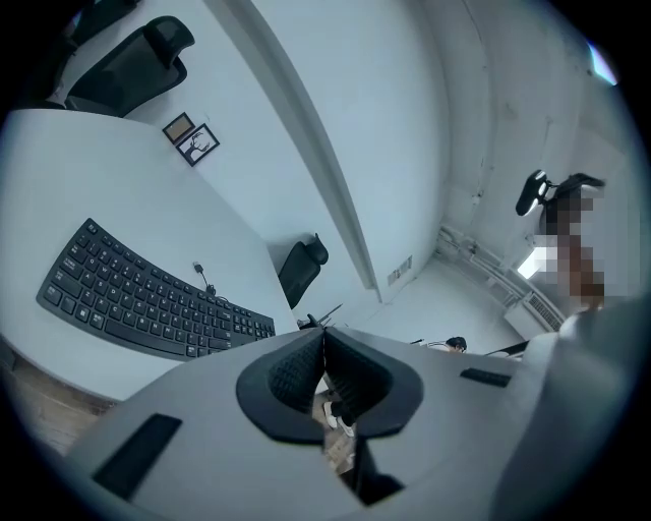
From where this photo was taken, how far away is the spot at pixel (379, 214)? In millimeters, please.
1269 millimeters
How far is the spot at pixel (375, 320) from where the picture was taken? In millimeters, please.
2475 millimeters
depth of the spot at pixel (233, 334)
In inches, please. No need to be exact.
10 inches
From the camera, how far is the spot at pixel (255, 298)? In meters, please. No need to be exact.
0.47 meters
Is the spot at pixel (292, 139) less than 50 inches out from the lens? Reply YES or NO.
YES
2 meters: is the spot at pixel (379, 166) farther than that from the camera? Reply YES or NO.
NO
